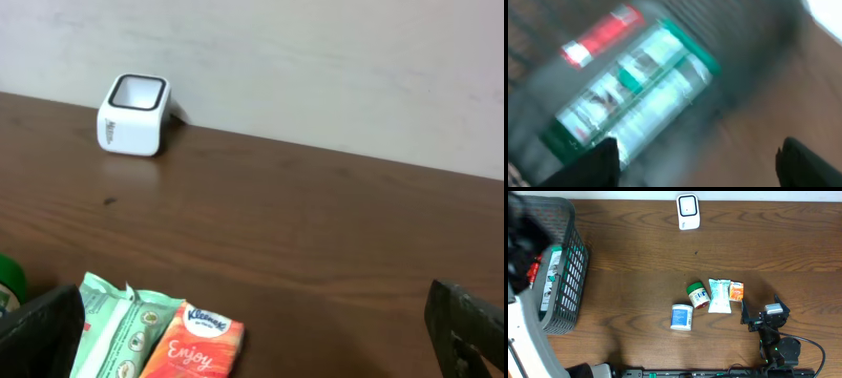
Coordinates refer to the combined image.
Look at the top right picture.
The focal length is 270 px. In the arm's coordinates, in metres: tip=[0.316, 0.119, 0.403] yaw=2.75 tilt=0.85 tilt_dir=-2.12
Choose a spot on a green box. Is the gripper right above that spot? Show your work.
Green box: pixel (639, 94)
Spot straight below the gripper: (655, 158)
Offset right in the image ~ -0.035 m
Offset up in the image ~ 0.107 m
Image right, in the arm's axes = (cos(yaw), sin(yaw)) = (cos(2.75), sin(2.75)) = (-0.924, 0.382)
Image up, in the arm's axes = (-sin(yaw), cos(yaw)) = (-0.382, -0.924)
Move = offset right * image right + offset up * image up = -0.035 * (-0.924, 0.382) + 0.107 * (-0.382, -0.924) = (-0.009, -0.112) m
Goal = tip + move = (0.316, 0.119) + (-0.009, -0.112) = (0.307, 0.007) m
Length of the move = sqrt((-0.009)**2 + (-0.112)**2) = 0.112 m
Lined up (within 0.02 m)? 0.112 >= 0.02, so no
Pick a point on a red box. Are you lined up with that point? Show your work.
Red box: pixel (602, 37)
Spot straight below the gripper: (655, 158)
Offset right in the image ~ -0.113 m
Offset up in the image ~ 0.210 m
Image right, in the arm's axes = (cos(yaw), sin(yaw)) = (cos(2.75), sin(2.75)) = (-0.924, 0.382)
Image up, in the arm's axes = (-sin(yaw), cos(yaw)) = (-0.382, -0.924)
Move = offset right * image right + offset up * image up = -0.113 * (-0.924, 0.382) + 0.210 * (-0.382, -0.924) = (0.024, -0.237) m
Goal = tip + move = (0.316, 0.119) + (0.024, -0.237) = (0.340, -0.118) m
Length of the move = sqrt(0.024**2 + (-0.237)**2) = 0.238 m
Lined up (within 0.02 m)? 0.238 >= 0.02, so no
